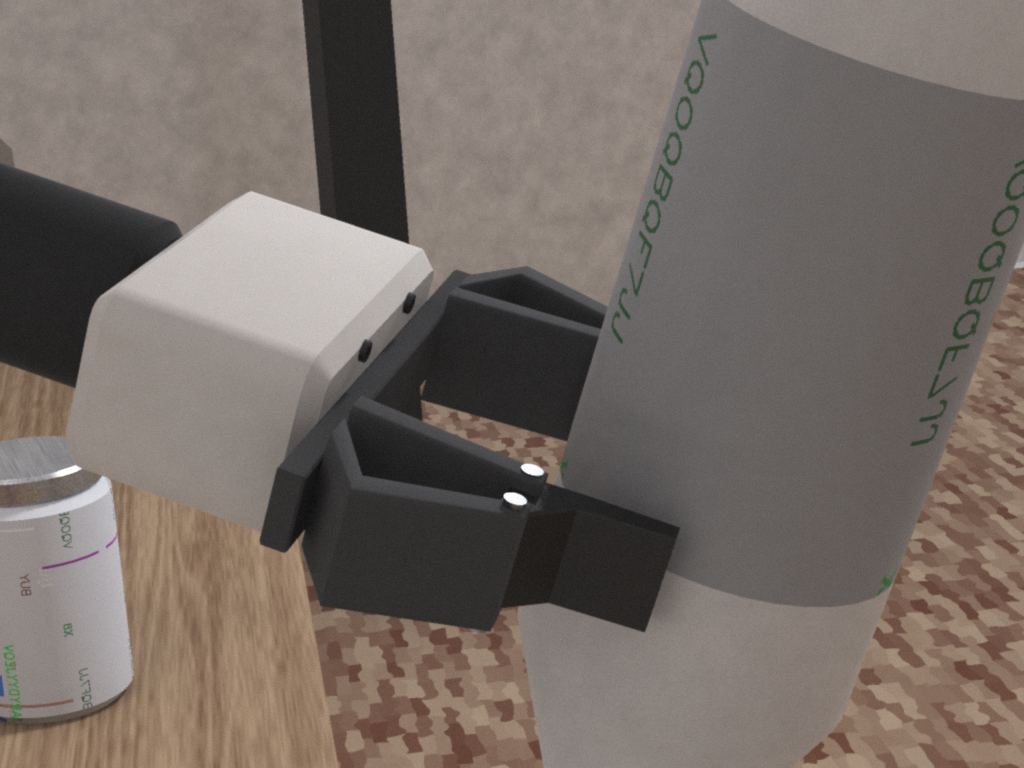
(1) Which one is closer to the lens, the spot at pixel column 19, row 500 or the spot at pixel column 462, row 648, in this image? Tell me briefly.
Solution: the spot at pixel column 19, row 500
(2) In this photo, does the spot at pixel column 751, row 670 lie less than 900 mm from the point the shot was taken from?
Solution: yes
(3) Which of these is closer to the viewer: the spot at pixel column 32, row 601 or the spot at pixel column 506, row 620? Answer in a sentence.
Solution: That's the spot at pixel column 32, row 601.
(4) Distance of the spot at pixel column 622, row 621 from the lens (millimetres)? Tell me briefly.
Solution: Maybe 428 mm.
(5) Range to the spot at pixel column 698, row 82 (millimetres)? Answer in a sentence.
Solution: I'd estimate 413 mm.
